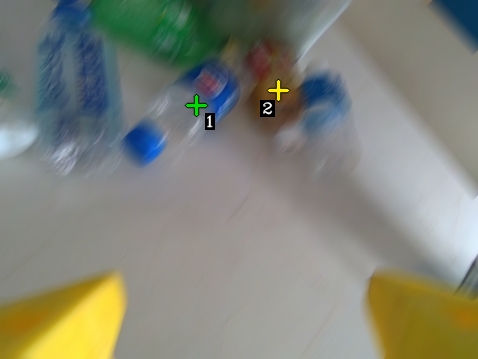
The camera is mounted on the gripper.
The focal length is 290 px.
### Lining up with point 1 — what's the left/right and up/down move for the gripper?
left by 1.6 in / up by 0.7 in

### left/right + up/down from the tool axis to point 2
right by 1.5 in / up by 0.8 in

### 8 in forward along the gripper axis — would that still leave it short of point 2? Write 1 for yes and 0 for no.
1

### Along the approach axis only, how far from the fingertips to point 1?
7.5 in

